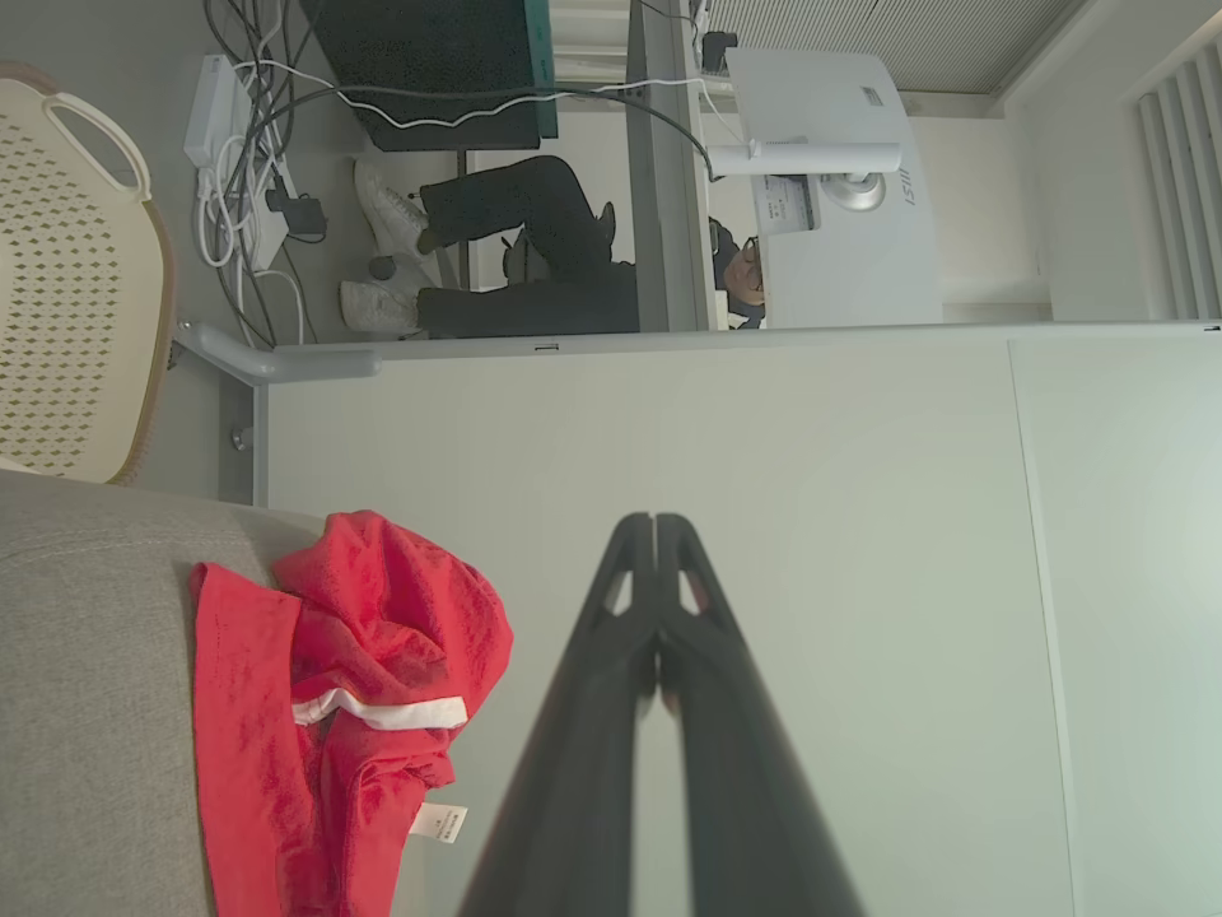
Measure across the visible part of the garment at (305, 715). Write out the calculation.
Physical size ≈ 14.6 cm
Edges: (193, 717), (475, 712)
Apparent size = √((475 - 193)² + (717 - 712)²) = 282 px
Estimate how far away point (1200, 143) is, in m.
2.04
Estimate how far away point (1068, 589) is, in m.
0.96
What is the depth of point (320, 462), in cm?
90.3
